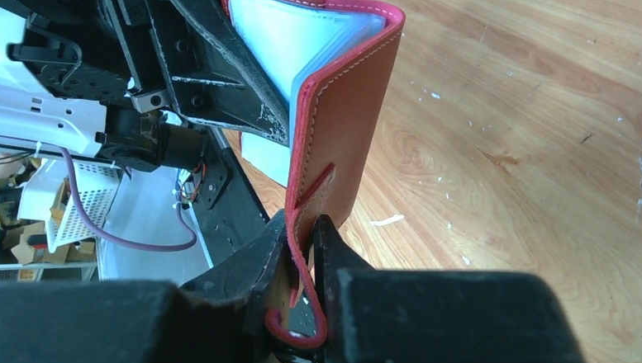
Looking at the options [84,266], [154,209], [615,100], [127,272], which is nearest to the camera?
[615,100]

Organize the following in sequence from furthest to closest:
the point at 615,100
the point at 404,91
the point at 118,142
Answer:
1. the point at 118,142
2. the point at 404,91
3. the point at 615,100

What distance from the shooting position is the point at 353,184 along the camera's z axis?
145 millimetres

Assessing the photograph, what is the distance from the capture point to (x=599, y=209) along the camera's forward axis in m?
0.194

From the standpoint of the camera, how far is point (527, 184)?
221 mm

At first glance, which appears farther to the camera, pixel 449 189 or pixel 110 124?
pixel 110 124

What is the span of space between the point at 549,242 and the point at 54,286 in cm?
23.9

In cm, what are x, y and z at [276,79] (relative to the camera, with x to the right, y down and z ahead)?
(-2.0, -4.5, 15.5)

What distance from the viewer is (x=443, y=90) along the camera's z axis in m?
0.271

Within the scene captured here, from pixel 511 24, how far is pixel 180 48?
0.707 feet

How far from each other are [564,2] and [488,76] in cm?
5.9

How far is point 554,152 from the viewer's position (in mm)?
213

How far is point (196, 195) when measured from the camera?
0.532 metres

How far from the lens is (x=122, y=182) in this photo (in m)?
0.836

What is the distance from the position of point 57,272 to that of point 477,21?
4612 millimetres

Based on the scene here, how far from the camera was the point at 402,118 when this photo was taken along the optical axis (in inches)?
11.60

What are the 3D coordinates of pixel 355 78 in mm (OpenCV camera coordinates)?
(10, -30, 102)

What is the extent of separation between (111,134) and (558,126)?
0.448 m

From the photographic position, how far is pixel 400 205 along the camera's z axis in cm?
28.6

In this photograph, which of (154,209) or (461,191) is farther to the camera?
(154,209)

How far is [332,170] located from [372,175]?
196 mm

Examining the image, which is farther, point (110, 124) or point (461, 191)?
point (110, 124)

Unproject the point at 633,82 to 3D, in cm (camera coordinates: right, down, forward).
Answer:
(16.9, -5.3, 19.0)
